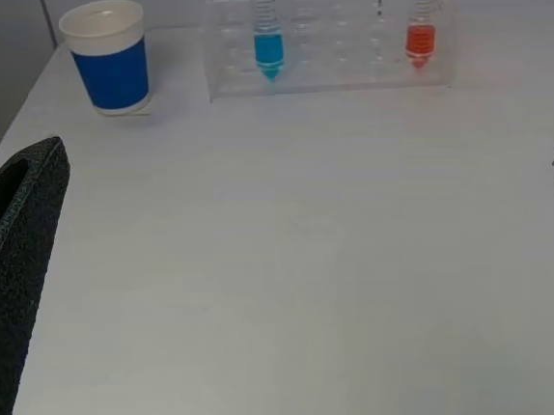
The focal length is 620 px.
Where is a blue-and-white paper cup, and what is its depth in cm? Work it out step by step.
Location: (101, 25)
Endpoints: (98, 1), (109, 115)
Size in the image = √((109 - 98)² + (115 - 1)²) = 115 px
True size ≈ 11.1 cm
Depth = focal length × true size / size in the image = 620 × 11.1 / 115 = 59.8 cm
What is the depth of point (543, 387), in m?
0.35
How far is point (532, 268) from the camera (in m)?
0.42
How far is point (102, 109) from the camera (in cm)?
61.3
